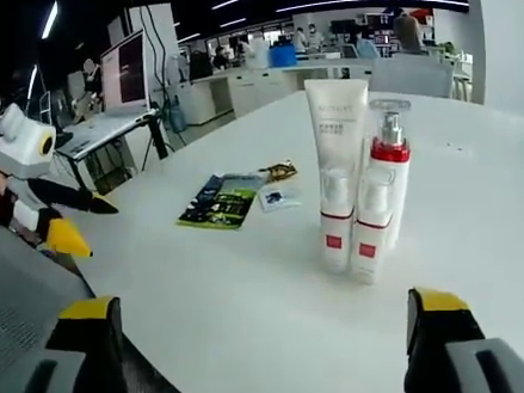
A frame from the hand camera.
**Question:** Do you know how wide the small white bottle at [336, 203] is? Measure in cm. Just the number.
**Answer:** 2.7

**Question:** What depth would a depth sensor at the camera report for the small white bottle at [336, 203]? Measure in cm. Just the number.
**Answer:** 20.4

